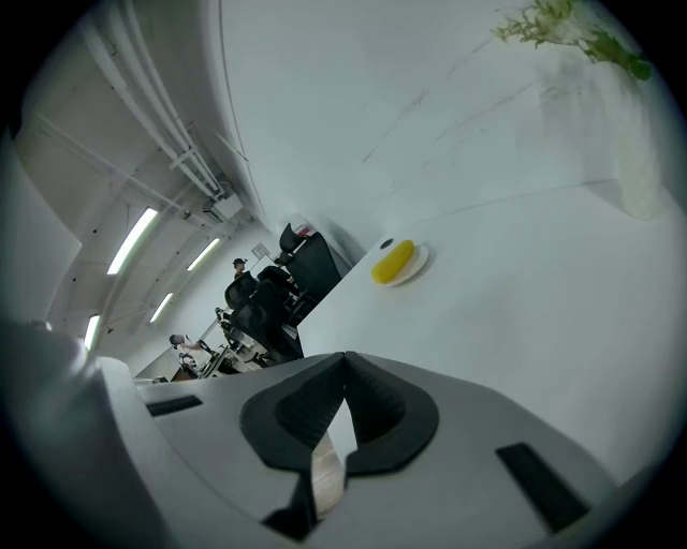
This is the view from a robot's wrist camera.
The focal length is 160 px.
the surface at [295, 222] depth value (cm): 158
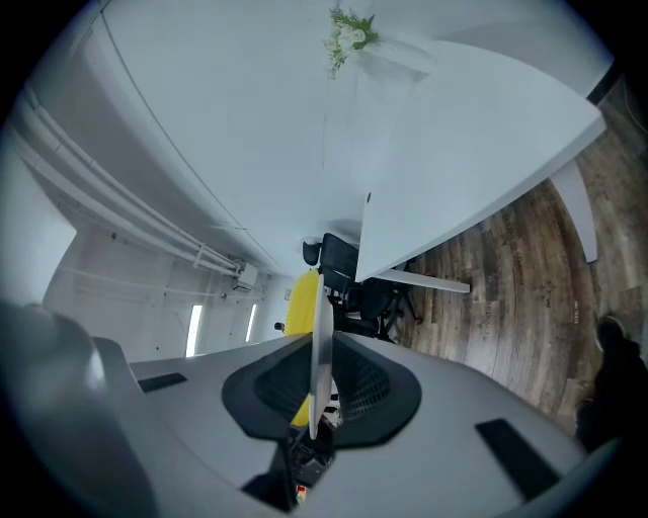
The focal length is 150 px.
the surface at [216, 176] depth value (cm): 103
